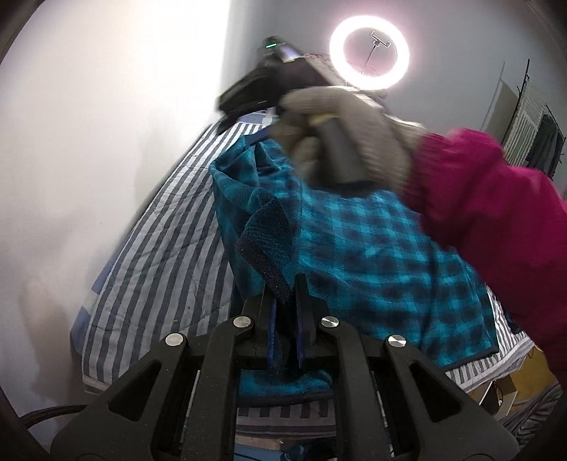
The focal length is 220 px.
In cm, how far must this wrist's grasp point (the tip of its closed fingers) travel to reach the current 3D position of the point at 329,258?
19.6

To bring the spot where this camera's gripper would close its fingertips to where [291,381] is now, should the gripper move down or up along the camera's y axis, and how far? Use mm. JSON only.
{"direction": "down", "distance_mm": 116}

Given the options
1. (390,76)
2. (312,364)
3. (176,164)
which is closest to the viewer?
(312,364)

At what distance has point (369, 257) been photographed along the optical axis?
33.0 cm

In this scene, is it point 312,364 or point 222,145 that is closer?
point 312,364

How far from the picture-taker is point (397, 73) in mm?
569

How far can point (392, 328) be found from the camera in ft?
0.786

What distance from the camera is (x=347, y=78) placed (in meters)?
0.602

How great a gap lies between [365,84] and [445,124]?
1626mm

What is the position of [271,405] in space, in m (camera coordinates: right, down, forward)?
(-0.012, 0.172, 0.155)

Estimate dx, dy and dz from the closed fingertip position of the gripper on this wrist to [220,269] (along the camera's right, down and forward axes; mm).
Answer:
(-81, 22, 138)

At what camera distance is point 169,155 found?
416 millimetres

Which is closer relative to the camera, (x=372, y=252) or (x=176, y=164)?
(x=372, y=252)

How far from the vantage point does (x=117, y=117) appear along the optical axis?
0.721 feet

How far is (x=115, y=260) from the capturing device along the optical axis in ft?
0.851

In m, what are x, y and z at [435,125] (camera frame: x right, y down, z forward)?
(1.440, -0.947, 1.532)

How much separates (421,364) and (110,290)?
0.320 meters

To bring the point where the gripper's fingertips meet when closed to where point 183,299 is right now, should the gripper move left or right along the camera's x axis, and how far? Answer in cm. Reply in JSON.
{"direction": "left", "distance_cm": 12.0}

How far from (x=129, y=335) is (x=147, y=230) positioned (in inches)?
6.54

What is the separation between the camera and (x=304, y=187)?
0.431 meters

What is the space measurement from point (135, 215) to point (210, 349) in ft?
1.190

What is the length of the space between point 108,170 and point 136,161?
0.237 ft

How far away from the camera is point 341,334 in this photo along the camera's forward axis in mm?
75

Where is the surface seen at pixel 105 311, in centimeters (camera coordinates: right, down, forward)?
(-22.1, 10.7, 18.6)

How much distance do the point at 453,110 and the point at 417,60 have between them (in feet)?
2.050

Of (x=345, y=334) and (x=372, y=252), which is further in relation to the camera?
(x=372, y=252)

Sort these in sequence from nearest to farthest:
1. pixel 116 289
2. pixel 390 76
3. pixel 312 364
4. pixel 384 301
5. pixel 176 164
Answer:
pixel 312 364 < pixel 116 289 < pixel 384 301 < pixel 176 164 < pixel 390 76
